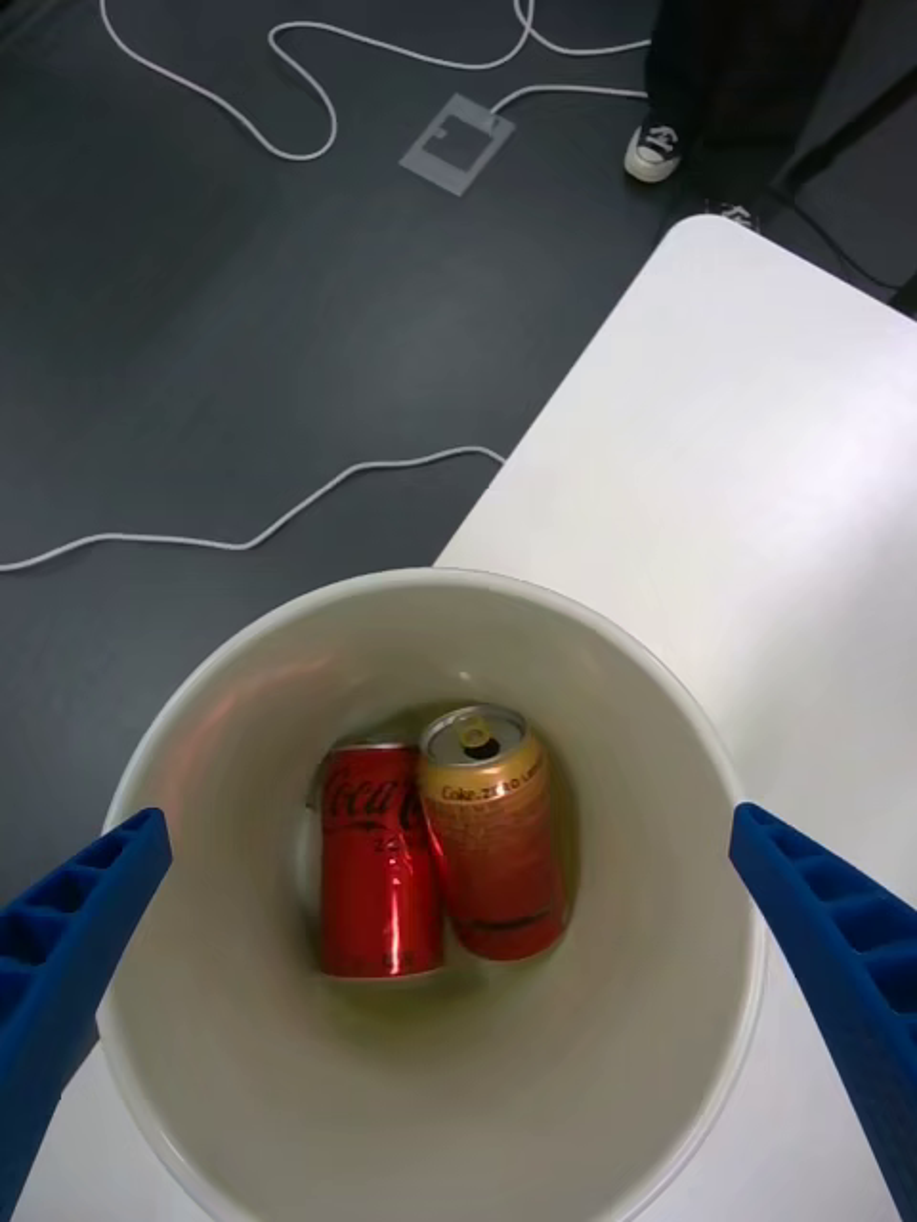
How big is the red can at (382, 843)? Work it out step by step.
Real span ≈ 11.8 cm
Edge pixels: (382, 741), (382, 978)
Span in pixels = 978 − 741 = 237 px
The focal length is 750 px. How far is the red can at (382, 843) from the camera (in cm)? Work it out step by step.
Distance = focal length × real span / span in pixels = 750 × 11.8 / 237 = 37.3 cm
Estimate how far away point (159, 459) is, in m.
1.363
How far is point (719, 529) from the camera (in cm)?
52.7
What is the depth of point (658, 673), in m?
0.254
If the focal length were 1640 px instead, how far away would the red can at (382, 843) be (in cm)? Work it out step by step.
Distance = focal length × real span / span in pixels = 1640 × 11.8 / 237 = 81.7 cm
